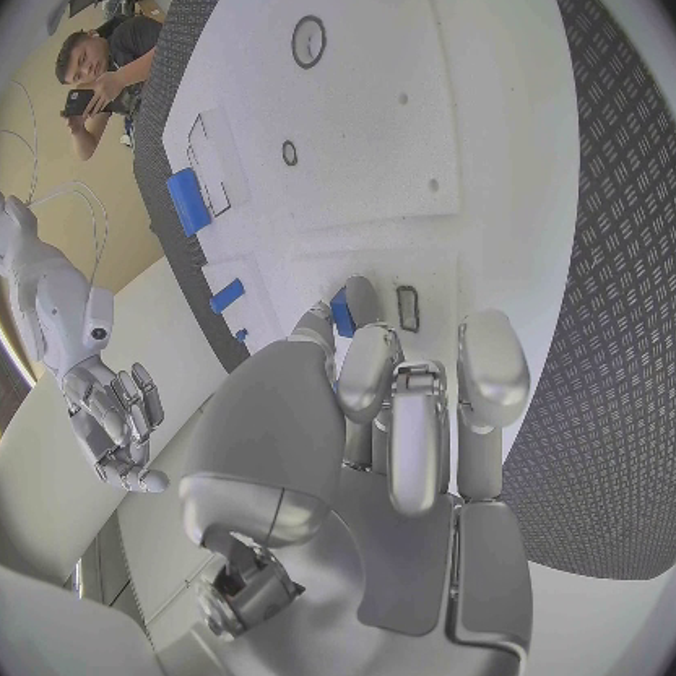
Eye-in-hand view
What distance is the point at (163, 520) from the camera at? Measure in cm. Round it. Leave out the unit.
86

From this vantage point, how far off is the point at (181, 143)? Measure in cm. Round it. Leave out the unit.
18

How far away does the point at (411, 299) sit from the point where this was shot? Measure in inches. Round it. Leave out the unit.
4

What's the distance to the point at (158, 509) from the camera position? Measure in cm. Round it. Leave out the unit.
90

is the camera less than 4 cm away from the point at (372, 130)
Nope

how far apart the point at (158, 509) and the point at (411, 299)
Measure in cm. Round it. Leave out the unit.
160

